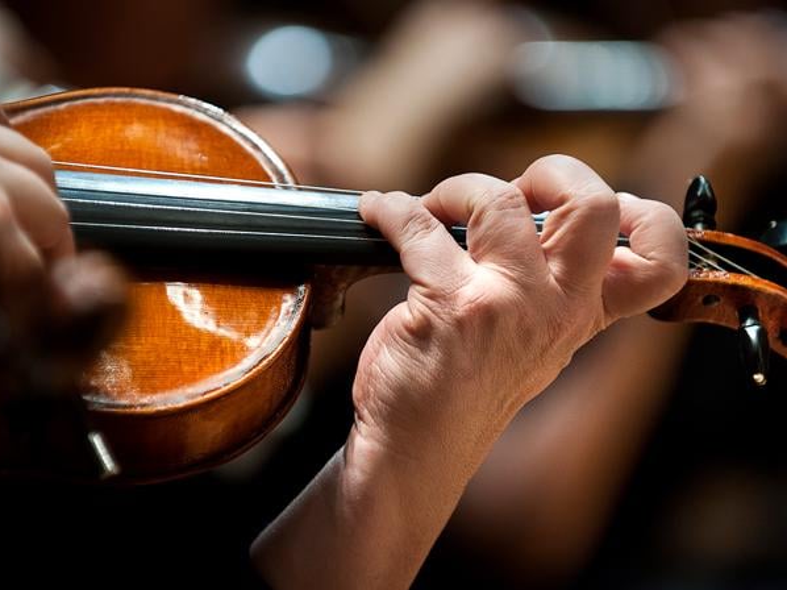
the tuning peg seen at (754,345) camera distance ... 47 centimeters
